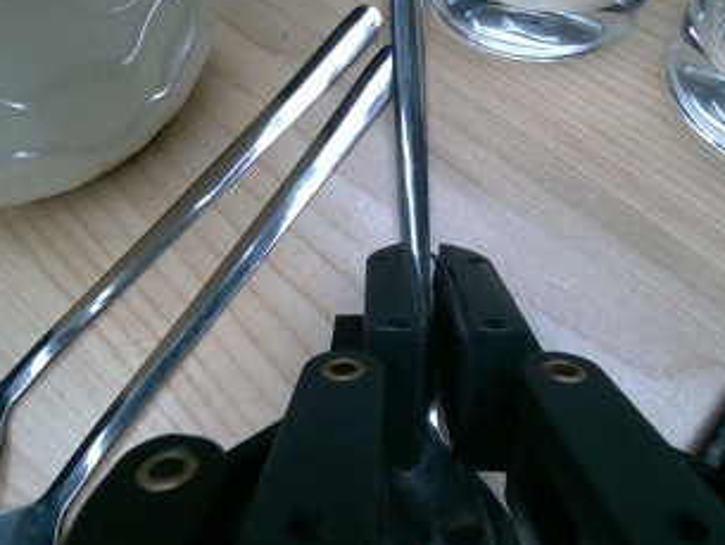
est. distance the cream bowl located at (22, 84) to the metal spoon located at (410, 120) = 83 mm
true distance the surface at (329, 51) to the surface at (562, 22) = 63 mm
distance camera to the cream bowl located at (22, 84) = 84 mm
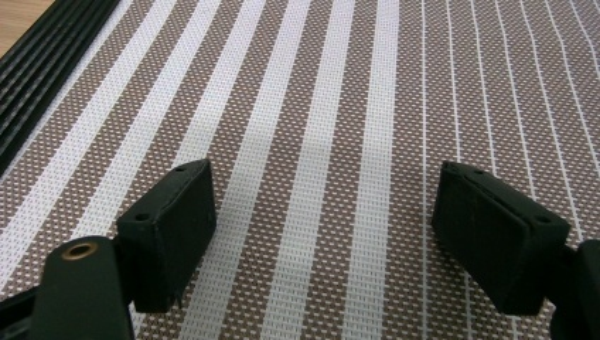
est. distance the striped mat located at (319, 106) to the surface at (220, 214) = 58 mm
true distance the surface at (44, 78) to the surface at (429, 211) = 163 mm
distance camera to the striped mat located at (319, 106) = 126 mm
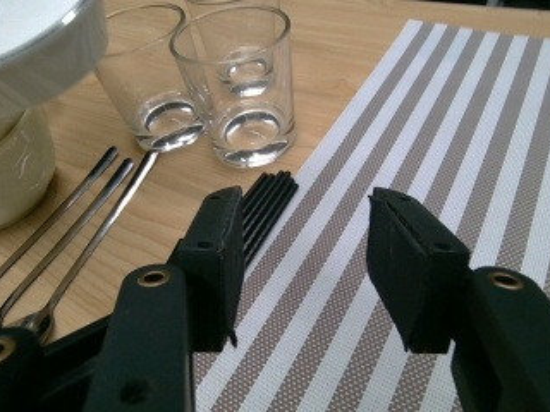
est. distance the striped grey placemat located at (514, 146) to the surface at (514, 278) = 215 mm
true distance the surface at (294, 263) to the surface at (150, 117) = 151 mm
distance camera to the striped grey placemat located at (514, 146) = 243 mm
